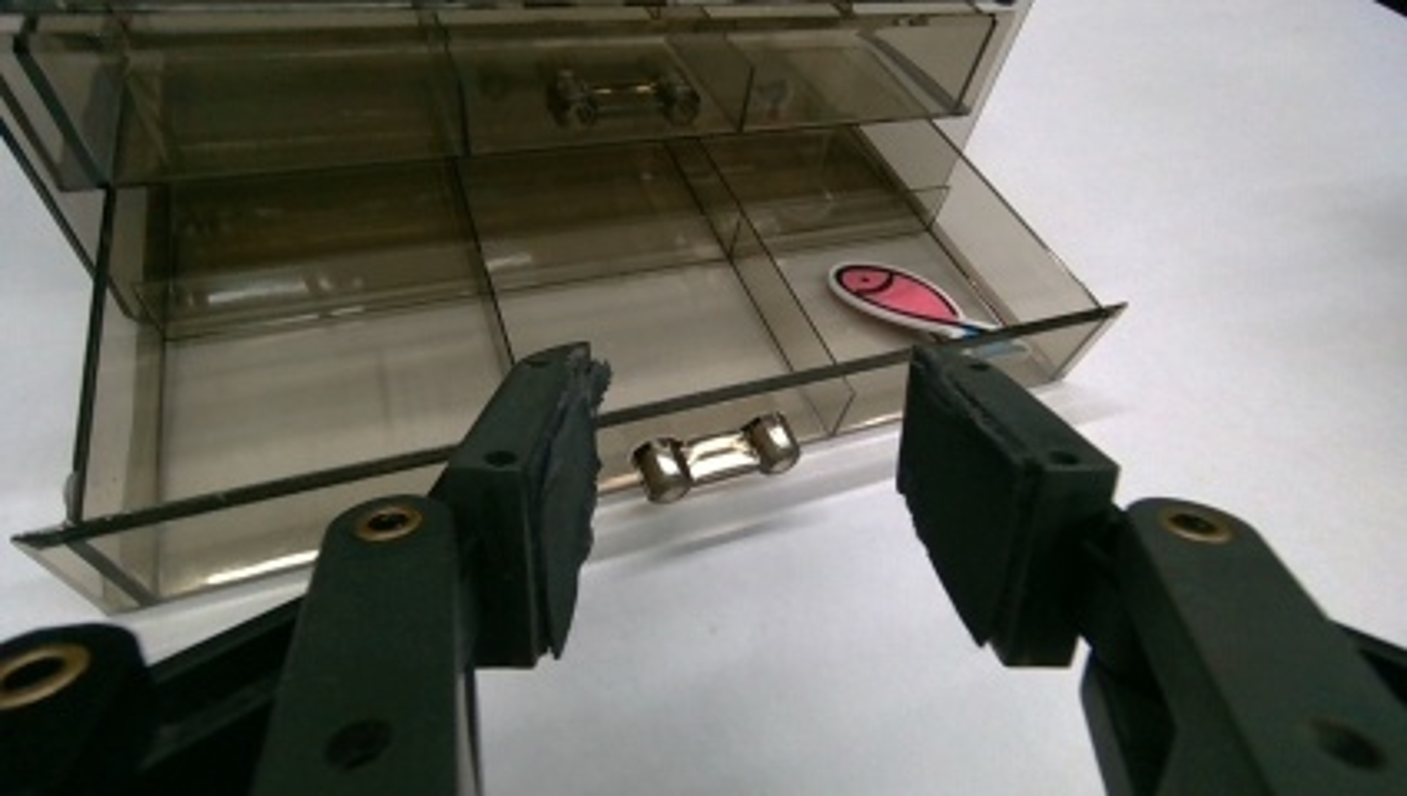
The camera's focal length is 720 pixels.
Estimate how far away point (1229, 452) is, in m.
0.199
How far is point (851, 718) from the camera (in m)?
0.137
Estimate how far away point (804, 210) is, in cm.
22.9
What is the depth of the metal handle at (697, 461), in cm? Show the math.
Physical size ≈ 3.4 cm
Endpoints: (640, 477), (794, 435)
Apparent size = √((794 - 640)² + (477 - 435)²) = 160 px
Depth = focal length × physical size / apparent size = 720 × 3.4 / 160 = 15.3 cm
